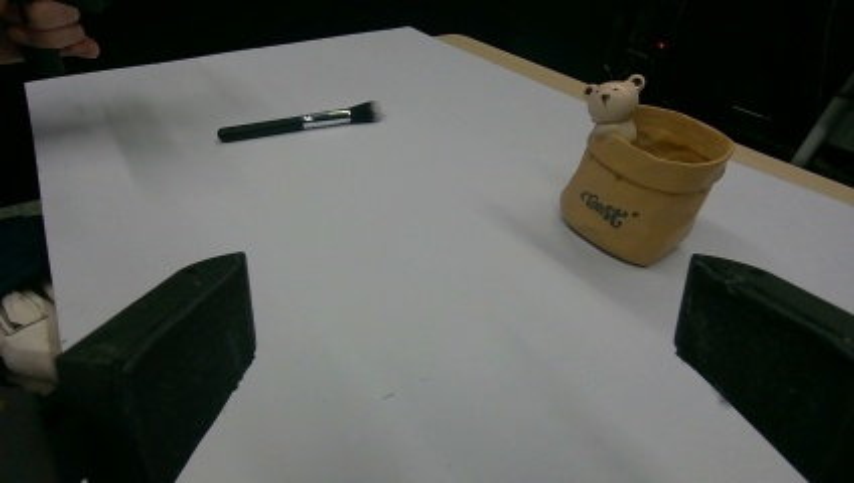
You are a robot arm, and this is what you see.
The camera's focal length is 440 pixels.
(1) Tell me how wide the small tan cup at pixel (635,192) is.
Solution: about 7.3 cm
